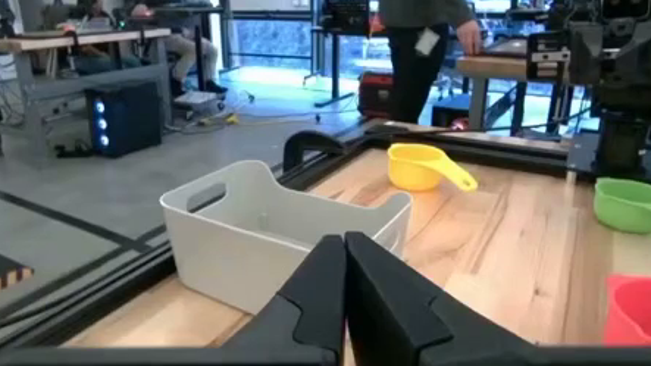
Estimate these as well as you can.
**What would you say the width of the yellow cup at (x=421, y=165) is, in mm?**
I'd put it at 58 millimeters.

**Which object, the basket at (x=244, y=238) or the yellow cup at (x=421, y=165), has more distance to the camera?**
That would be the yellow cup.

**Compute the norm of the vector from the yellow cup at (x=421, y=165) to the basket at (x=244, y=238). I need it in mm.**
Best guess: 336 millimeters.

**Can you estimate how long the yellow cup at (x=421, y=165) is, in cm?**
Maybe 9.3 centimeters.

